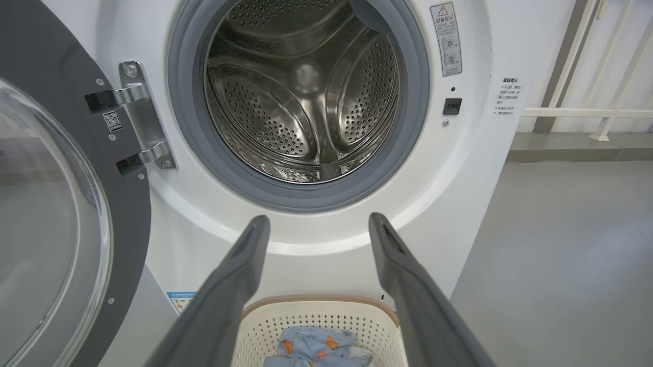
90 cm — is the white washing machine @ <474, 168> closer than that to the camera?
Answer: yep
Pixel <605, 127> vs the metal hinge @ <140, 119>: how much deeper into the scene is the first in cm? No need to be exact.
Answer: 91
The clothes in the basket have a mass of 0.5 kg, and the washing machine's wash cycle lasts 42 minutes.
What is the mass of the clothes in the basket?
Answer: The clothes in the basket have a mass of 0.5 kg.
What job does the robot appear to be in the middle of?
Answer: It seems to be doing laundry, moving clothes between a basket and a washing machine.
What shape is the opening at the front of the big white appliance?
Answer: Round
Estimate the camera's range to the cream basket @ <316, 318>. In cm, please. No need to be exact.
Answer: 47
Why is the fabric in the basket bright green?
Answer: It's actually light blue with orange patches.
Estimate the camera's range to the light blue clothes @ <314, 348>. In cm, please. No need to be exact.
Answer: 44
